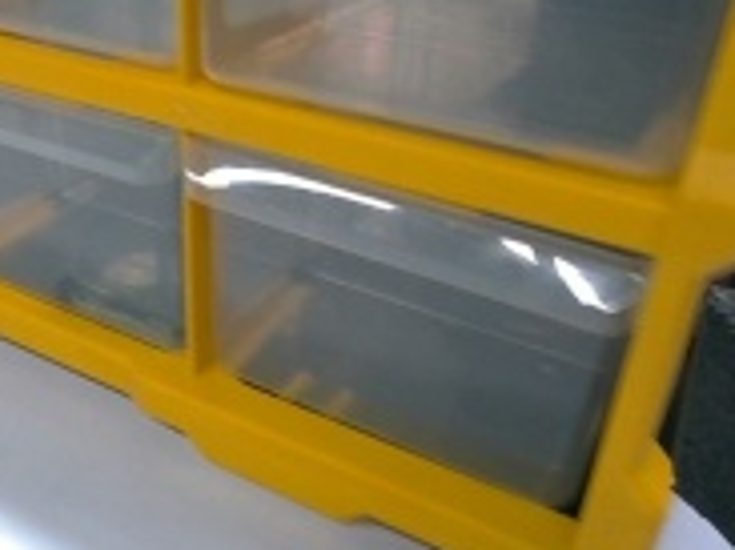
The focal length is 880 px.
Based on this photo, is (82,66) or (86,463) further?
(86,463)

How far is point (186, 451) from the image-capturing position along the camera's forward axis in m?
0.27

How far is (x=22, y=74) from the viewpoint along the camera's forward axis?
24.2 centimetres

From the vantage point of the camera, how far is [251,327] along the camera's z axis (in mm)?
256

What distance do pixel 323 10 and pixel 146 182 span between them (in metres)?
0.07

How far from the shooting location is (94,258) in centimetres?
27.5

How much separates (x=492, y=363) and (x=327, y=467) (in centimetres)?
5.7

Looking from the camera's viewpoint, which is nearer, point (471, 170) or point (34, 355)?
point (471, 170)

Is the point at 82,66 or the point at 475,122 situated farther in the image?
the point at 82,66

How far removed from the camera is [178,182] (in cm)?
23.5

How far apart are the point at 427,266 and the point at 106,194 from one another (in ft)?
0.37

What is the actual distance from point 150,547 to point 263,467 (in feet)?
0.13

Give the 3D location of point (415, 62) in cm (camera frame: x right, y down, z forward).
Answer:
(1.0, -4.6, 19.4)

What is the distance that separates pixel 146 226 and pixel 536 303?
121mm

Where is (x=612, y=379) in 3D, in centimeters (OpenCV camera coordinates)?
(5.4, 2.4, 20.8)

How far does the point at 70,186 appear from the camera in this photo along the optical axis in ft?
0.87

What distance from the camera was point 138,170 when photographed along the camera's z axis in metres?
0.23

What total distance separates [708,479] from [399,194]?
4.52 inches

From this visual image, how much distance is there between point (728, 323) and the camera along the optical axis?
0.322 ft

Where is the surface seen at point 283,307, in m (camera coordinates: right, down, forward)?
(-0.025, 0.009, 0.247)

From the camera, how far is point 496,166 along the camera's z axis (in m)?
0.19

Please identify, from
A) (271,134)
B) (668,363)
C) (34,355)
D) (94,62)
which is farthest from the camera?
(34,355)

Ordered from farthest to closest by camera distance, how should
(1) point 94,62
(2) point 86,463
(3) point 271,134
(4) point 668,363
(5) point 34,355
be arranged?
(5) point 34,355
(2) point 86,463
(1) point 94,62
(3) point 271,134
(4) point 668,363
